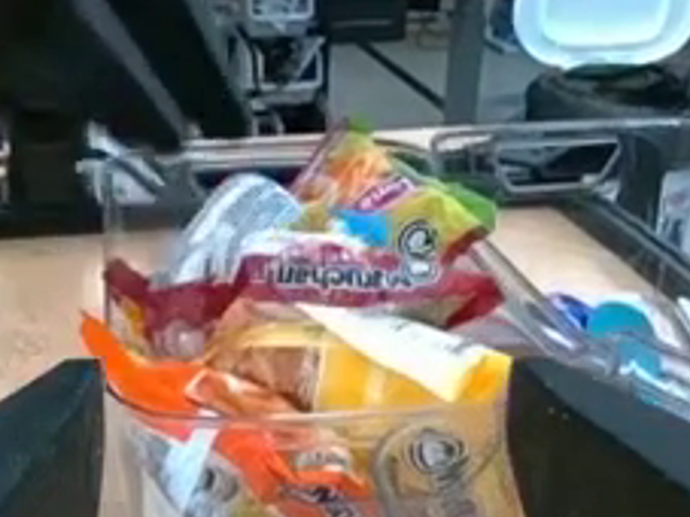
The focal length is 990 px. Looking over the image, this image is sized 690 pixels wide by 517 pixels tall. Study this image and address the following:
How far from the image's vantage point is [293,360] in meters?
0.33

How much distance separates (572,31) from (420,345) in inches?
81.02

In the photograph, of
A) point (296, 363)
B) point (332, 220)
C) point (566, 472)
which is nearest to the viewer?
point (566, 472)

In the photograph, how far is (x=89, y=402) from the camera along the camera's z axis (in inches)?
3.61

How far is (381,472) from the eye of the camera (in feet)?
1.03

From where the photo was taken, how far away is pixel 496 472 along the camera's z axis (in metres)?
0.32

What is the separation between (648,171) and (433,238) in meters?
0.28

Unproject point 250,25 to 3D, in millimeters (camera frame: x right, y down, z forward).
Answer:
(-231, -559, 2334)

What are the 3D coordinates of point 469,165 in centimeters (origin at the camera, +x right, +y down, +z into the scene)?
(9.0, -6.9, 74.8)

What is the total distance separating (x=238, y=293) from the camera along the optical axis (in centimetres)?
35.4

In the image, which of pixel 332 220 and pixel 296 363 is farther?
pixel 332 220

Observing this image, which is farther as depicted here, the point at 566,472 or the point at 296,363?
the point at 296,363

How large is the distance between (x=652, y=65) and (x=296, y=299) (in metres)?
2.17

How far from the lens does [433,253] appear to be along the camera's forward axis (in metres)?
0.45

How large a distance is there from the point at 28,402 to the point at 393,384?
0.760 ft

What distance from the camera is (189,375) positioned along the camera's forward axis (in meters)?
0.33

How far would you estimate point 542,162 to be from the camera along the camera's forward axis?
2.398 ft

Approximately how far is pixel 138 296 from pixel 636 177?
412 mm

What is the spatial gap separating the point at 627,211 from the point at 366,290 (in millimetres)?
382

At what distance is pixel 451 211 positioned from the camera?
0.46 metres

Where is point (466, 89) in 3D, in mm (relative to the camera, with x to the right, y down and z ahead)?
(327, -470, 2780)

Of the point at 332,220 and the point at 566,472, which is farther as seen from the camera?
the point at 332,220

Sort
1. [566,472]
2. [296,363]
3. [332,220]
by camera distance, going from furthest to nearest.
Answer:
[332,220] > [296,363] > [566,472]
